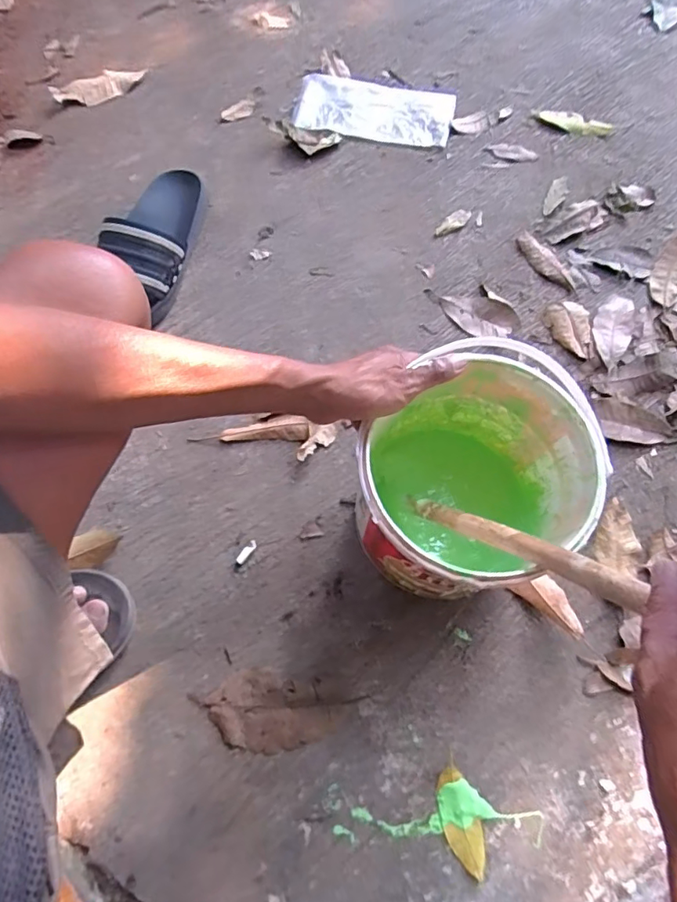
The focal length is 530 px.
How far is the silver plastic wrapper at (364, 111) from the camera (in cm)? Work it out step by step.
Endpoints: (295, 101), (451, 125)
Actual size ≈ 24.1 cm
Apparent size = √((451 − 295)² + (125 − 101)²) = 158 px
Depth = focal length × actual size / apparent size = 530 × 24.1 / 158 = 80.8 cm
